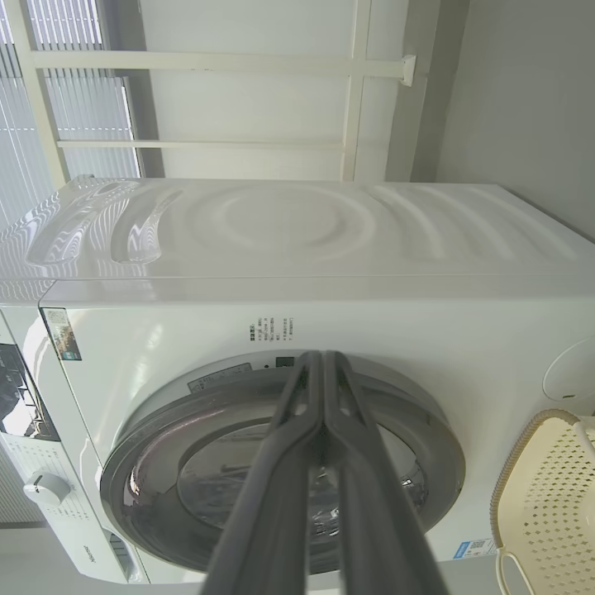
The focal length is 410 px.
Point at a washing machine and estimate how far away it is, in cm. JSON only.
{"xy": [130, 316], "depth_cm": 41.1}
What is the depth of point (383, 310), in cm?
43.6
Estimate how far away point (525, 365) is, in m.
0.505
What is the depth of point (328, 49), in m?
1.141
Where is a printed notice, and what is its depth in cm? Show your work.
Pixel: (273, 327)
Edges: (248, 329), (293, 329)
Size in the image = 293 − 248 = 45 px
True size ≈ 4.8 cm
Depth = focal length × true size / size in the image = 410 × 4.8 / 45 = 43.7 cm
